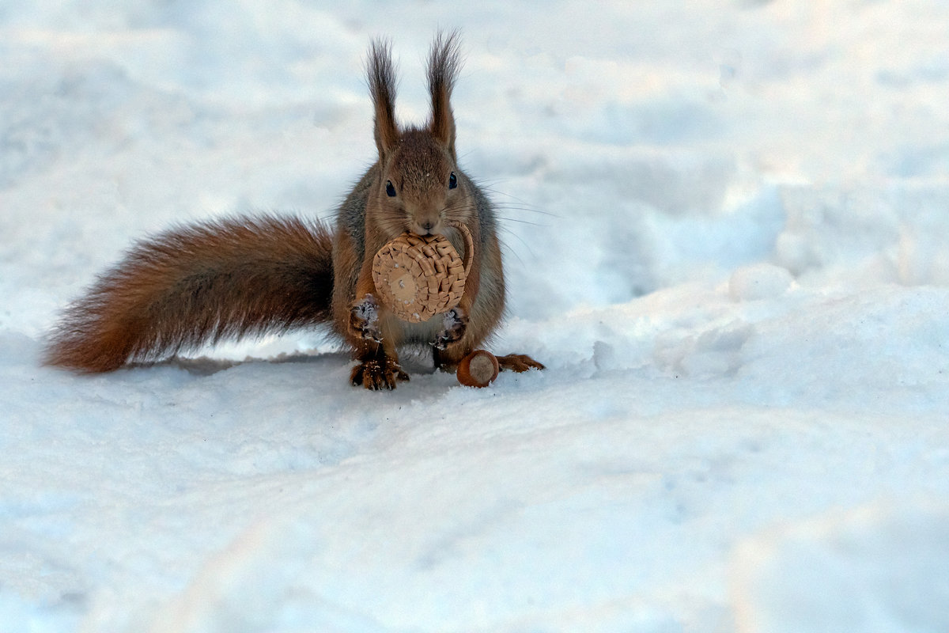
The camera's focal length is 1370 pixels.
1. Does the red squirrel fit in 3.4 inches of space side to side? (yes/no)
no
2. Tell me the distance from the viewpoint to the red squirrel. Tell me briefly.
Estimated at 24.9 inches.
